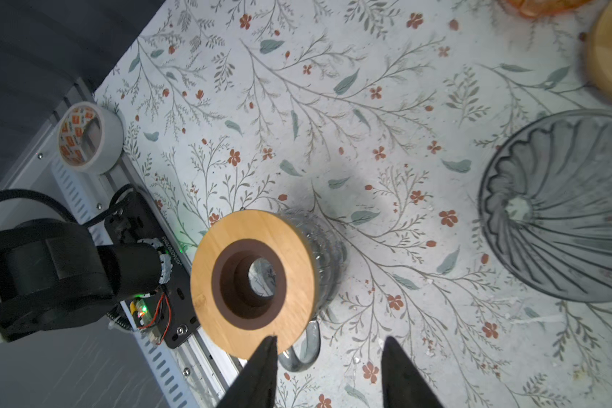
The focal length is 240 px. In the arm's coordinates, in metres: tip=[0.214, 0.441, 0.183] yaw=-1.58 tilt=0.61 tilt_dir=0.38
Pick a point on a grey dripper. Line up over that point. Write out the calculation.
Grey dripper: pixel (587, 210)
Going straight down, the gripper lands at: (368, 276)
Offset right in the picture: about 0.194 m
Offset up in the picture: about 0.061 m
Picture right, in the arm's axes = (cos(yaw), sin(yaw)) = (cos(-1.58), sin(-1.58)) = (-0.009, -1.000)
Picture up, in the arm's axes = (-sin(yaw), cos(yaw)) = (1.000, -0.009)
Move = offset right * picture right + offset up * picture up = 0.194 * (-0.009, -1.000) + 0.061 * (1.000, -0.009) = (0.059, -0.195) m
New position = tip + move = (0.214, 0.441) + (0.059, -0.195) = (0.273, 0.246) m
Distance to move = sqrt(0.059^2 + (-0.195)^2) = 0.204 m
Lined up before moving (within 0.02 m)? 0.204 >= 0.02, so no
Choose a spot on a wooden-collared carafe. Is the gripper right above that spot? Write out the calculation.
Wooden-collared carafe: pixel (295, 259)
Going straight down, the gripper lands at: (368, 276)
Offset right in the picture: about -0.039 m
Offset up in the picture: about 0.027 m
Picture right, in the arm's axes = (cos(yaw), sin(yaw)) = (cos(-1.58), sin(-1.58)) = (-0.009, -1.000)
Picture up, in the arm's axes = (-sin(yaw), cos(yaw)) = (1.000, -0.009)
Move = offset right * picture right + offset up * picture up = -0.039 * (-0.009, -1.000) + 0.027 * (1.000, -0.009) = (0.027, 0.039) m
New position = tip + move = (0.214, 0.441) + (0.027, 0.039) = (0.241, 0.480) m
Distance to move = sqrt(0.027^2 + 0.039^2) = 0.047 m
Lined up (within 0.02 m)? 0.047 >= 0.02, so no
